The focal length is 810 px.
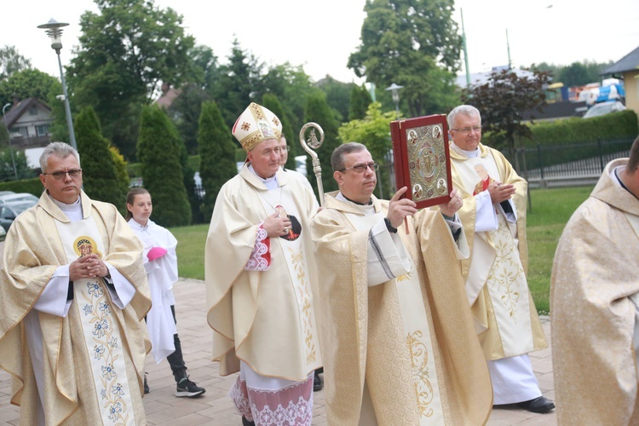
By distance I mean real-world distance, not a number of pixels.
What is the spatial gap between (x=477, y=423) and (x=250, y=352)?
62.2 inches

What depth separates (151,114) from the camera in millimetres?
25797

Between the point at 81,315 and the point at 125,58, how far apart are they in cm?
4621

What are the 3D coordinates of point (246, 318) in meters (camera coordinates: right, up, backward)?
(-0.49, -0.70, -5.38)

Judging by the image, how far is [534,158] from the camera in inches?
1062

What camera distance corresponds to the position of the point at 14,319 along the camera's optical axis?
189 inches

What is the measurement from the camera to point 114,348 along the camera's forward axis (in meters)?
5.01

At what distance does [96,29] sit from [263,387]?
46264 millimetres

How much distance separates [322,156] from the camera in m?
25.8

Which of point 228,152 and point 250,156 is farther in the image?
point 228,152

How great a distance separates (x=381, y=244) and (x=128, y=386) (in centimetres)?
192

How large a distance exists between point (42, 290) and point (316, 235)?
165 cm

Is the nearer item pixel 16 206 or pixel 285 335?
pixel 285 335

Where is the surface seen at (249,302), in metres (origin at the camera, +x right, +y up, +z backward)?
(-0.47, -0.60, -5.41)

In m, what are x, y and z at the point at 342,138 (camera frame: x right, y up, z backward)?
(0.60, 1.99, -21.56)

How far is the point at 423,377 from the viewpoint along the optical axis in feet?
15.1

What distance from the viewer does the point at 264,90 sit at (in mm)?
51719

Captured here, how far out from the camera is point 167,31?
49375mm

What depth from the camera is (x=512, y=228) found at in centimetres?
606

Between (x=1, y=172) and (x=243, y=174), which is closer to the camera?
(x=243, y=174)

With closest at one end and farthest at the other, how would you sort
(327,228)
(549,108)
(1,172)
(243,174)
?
(327,228) < (243,174) < (1,172) < (549,108)

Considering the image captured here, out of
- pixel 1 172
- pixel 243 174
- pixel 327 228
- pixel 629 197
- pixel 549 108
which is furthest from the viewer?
pixel 549 108

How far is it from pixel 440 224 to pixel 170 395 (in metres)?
3.58
